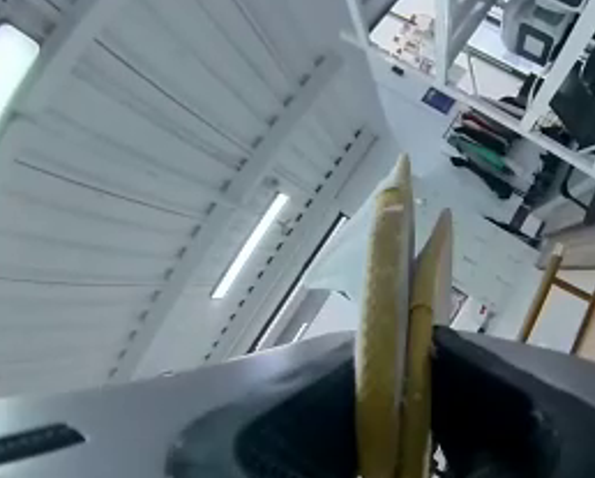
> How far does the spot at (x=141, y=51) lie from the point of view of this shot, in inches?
The camera is separated from the spot at (x=141, y=51) by 71.8 in.
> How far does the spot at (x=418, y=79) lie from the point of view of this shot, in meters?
The spot at (x=418, y=79) appears at a camera distance of 4.552 m.
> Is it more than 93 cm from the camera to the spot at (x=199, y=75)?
yes
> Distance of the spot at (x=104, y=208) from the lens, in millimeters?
In this image, the depth of the spot at (x=104, y=208) is roughly 2367 mm.
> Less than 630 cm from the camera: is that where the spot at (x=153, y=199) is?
yes
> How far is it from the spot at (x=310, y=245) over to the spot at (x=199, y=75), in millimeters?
Going straight from the spot at (x=310, y=245) to the spot at (x=199, y=75) covers 3078 mm.
